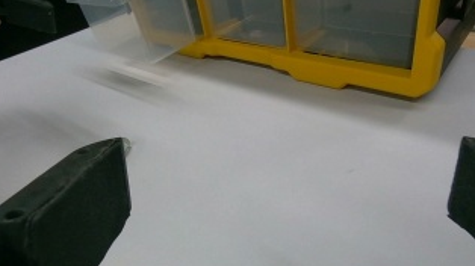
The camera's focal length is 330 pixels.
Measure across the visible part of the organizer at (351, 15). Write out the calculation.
Actual span ≈ 39.2 cm
Opposite edges: (88, 21), (474, 21)
Apparent span = 474 - 88 = 386 px
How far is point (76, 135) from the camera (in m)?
0.310
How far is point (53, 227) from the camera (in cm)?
6.2
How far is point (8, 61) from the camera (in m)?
0.541
